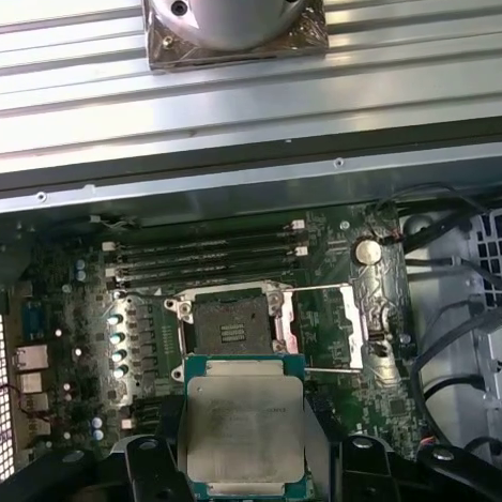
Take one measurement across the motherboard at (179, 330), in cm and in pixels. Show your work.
Physical size ~ 30.4 cm
Opposite edges: (21, 330), (411, 330)
Size in pixels = 411 - 21 = 390 px
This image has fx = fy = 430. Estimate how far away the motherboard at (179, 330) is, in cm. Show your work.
Distance from the camera = focal length * physical size / size in pixels = 430 * 30.4 / 390 = 33.5 cm
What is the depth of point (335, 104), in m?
0.37
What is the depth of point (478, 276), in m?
0.34
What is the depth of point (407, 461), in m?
0.11
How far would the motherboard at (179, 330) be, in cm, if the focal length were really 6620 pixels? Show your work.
Distance from the camera = focal length * physical size / size in pixels = 6620 * 30.4 / 390 = 516.0 cm
